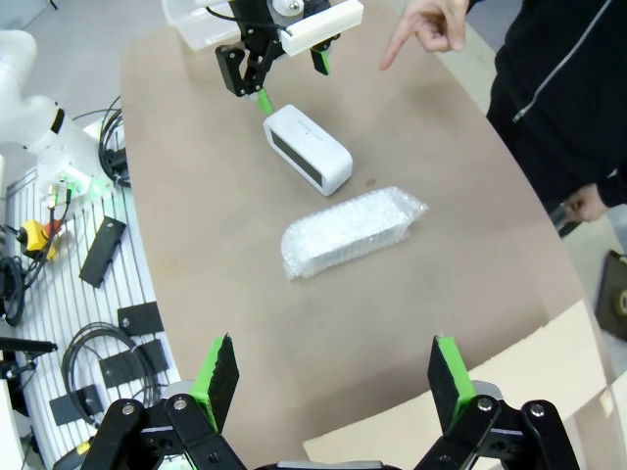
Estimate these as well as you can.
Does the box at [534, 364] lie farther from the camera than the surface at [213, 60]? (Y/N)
N
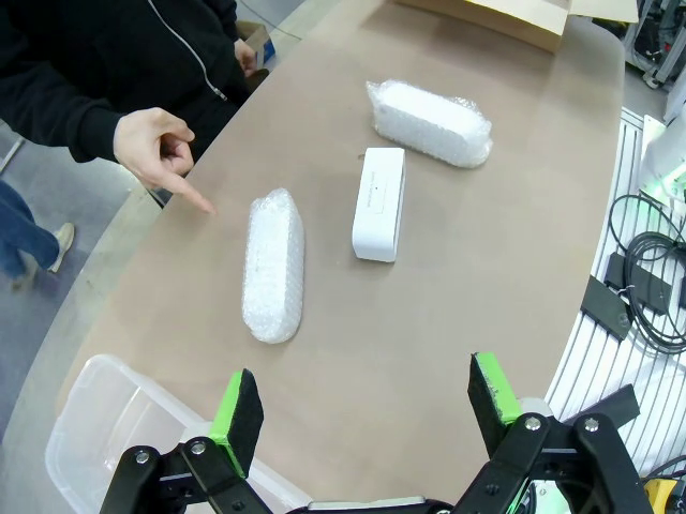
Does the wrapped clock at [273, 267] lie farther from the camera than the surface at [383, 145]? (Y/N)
N
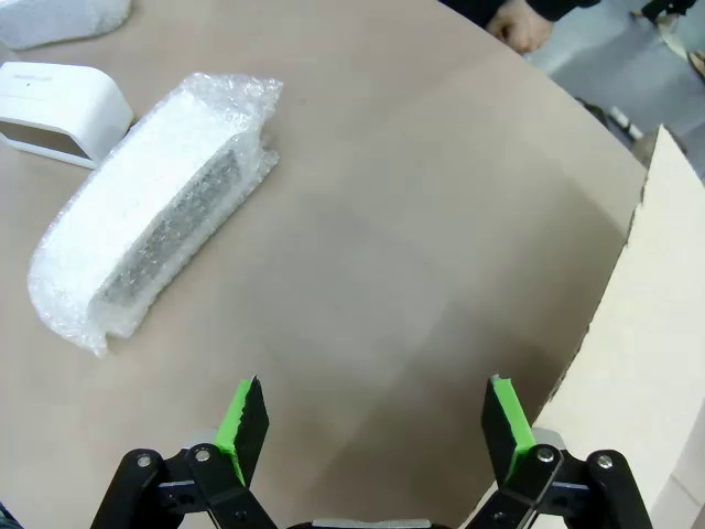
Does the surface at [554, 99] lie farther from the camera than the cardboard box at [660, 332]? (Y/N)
Y
